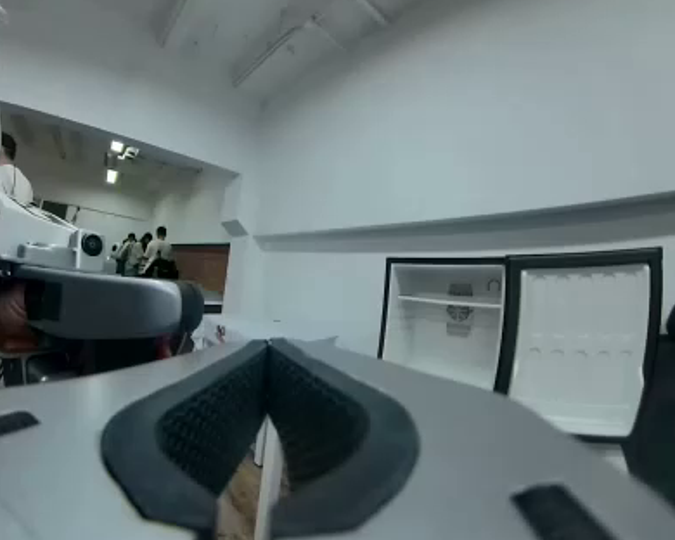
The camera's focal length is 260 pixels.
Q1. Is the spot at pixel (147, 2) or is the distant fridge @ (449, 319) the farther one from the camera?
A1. the spot at pixel (147, 2)

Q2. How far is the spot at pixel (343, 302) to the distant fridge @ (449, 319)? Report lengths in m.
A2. Just about 1.03m.

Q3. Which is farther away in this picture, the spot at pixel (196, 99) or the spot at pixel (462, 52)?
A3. The spot at pixel (196, 99) is more distant.

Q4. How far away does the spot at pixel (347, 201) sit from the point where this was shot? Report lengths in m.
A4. Close to 1.89m.

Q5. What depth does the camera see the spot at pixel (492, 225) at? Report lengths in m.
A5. 1.40m from the camera.

